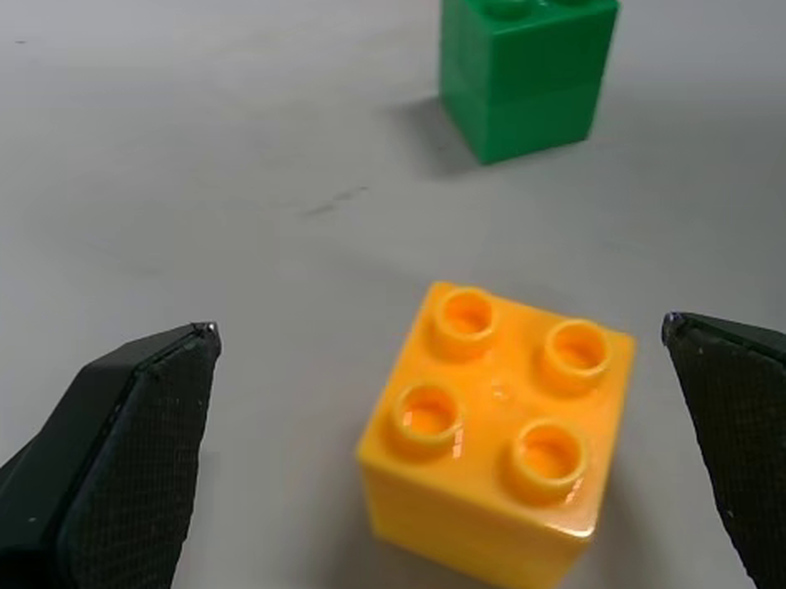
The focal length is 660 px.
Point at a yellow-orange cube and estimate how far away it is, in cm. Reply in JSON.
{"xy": [498, 457], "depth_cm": 8.7}
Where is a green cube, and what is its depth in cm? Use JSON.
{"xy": [525, 47], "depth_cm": 14.1}
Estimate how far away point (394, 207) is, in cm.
15.4
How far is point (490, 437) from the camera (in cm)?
8.8
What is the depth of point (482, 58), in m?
0.144
